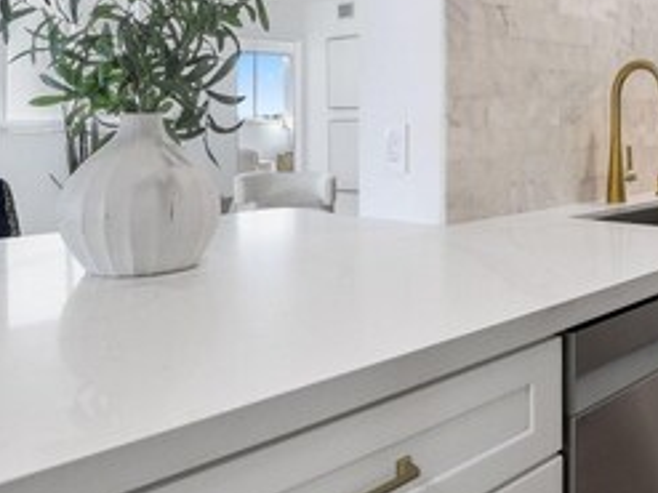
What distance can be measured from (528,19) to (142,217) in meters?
1.10

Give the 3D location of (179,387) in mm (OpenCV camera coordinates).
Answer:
(-122, 120, 796)

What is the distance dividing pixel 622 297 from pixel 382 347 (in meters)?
0.46

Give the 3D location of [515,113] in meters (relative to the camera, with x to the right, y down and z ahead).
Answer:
(0.45, -0.32, 1.93)

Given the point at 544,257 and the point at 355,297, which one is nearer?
the point at 355,297

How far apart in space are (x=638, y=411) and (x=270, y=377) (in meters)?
0.65

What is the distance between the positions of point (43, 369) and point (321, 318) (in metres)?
0.29

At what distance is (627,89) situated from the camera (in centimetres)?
229

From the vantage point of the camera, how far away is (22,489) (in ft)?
2.11

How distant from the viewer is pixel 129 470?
689mm

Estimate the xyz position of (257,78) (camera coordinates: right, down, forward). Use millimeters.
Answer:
(-703, -1785, 8840)

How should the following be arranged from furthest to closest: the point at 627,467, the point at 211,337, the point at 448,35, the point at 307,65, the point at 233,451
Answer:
the point at 307,65 → the point at 448,35 → the point at 627,467 → the point at 211,337 → the point at 233,451

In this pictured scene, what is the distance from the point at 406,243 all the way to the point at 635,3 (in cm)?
125

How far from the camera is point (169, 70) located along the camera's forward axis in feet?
4.50

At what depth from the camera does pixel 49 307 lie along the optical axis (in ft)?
3.87

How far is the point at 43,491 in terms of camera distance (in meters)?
0.65

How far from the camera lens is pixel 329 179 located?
4.91 meters

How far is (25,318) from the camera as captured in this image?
1.12 metres

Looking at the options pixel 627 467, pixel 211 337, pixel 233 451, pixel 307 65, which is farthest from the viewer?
pixel 307 65

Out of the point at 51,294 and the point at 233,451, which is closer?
the point at 233,451

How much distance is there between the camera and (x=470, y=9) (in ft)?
5.88

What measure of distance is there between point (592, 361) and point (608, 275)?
0.47 ft

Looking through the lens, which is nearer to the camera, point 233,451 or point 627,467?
point 233,451
